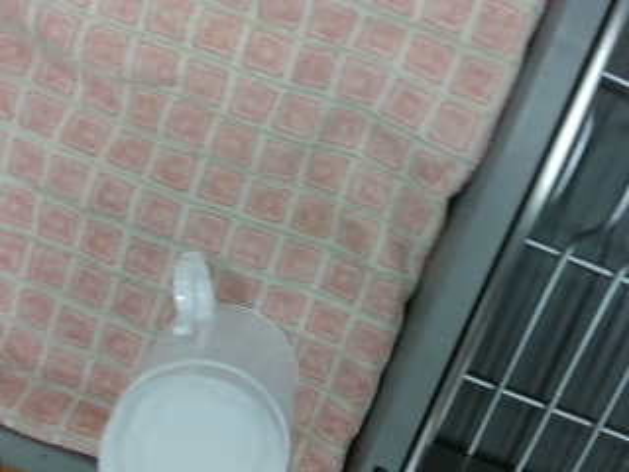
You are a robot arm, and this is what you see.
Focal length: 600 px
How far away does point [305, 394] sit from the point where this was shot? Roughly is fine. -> approx. 29 centimetres
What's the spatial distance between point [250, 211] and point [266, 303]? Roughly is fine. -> approx. 4 centimetres
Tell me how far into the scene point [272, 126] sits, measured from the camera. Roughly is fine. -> approx. 27 centimetres
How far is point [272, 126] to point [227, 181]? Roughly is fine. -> approx. 3 centimetres
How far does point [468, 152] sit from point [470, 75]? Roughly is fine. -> approx. 3 centimetres
